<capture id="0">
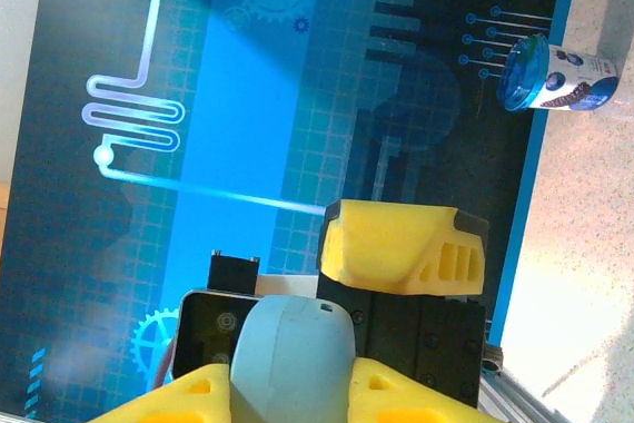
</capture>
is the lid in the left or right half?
right

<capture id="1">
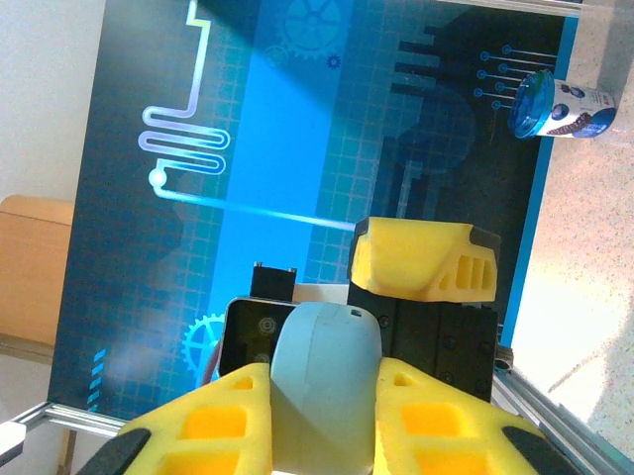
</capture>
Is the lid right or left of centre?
right

